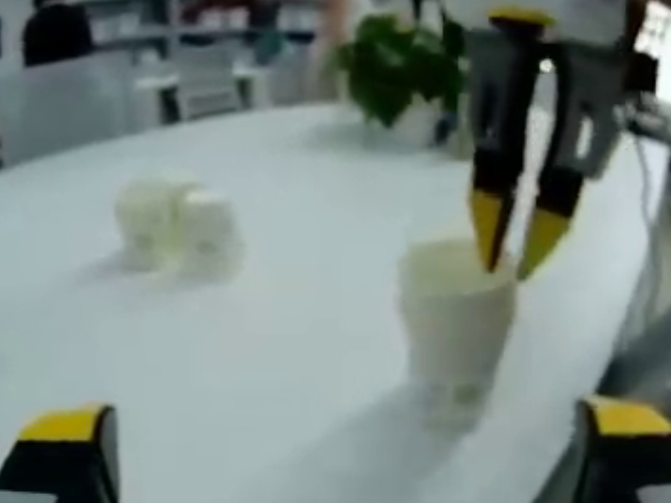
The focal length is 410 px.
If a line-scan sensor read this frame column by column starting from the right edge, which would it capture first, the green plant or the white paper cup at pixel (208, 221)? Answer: the green plant
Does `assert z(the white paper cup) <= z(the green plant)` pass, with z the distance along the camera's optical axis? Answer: yes
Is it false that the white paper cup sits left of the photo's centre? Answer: no
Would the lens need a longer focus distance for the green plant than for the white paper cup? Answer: yes
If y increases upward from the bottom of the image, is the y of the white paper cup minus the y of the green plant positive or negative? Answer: negative
